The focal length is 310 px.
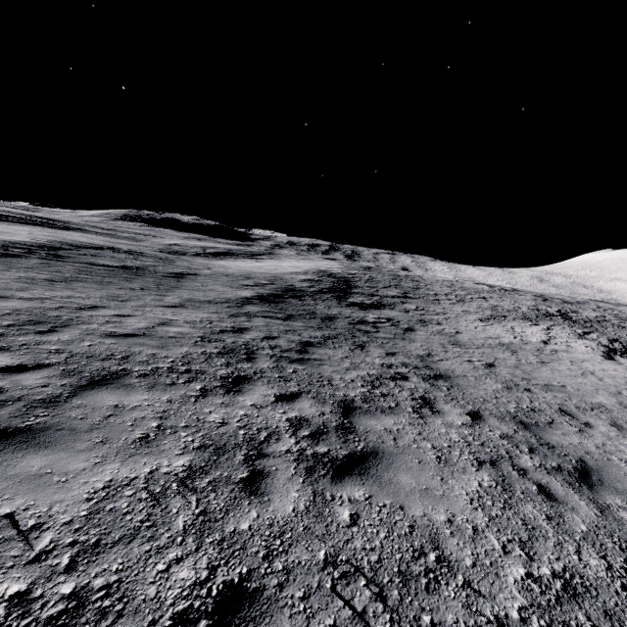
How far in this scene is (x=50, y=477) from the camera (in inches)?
115

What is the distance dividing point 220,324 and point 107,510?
7.46 meters

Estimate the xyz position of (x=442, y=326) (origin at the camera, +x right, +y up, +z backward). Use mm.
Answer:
(7159, -735, -17422)

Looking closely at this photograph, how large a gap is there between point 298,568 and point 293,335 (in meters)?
8.19

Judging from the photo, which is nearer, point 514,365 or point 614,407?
point 614,407

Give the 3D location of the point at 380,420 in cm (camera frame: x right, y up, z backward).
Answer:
(120, -192, -562)

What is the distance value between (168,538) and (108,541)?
1.43 feet

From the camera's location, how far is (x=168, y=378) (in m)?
5.48

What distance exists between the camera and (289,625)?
2.17m

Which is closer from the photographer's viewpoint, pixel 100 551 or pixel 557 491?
pixel 100 551

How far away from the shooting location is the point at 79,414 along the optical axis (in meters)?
3.95

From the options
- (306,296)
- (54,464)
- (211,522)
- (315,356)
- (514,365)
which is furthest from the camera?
(306,296)

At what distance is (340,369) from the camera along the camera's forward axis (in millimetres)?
8062

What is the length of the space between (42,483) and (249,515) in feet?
6.22

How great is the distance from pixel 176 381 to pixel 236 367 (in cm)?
143

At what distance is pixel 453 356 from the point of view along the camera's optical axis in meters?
12.0

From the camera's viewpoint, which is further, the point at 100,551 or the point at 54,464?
the point at 54,464

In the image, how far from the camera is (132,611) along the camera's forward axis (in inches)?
80.8

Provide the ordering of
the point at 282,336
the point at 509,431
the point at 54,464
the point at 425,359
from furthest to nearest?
the point at 425,359 → the point at 282,336 → the point at 509,431 → the point at 54,464

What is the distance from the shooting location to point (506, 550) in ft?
10.6

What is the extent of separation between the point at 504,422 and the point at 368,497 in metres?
4.63

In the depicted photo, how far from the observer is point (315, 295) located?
784 inches

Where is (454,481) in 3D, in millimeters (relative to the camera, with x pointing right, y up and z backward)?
(1904, -2276, -4246)
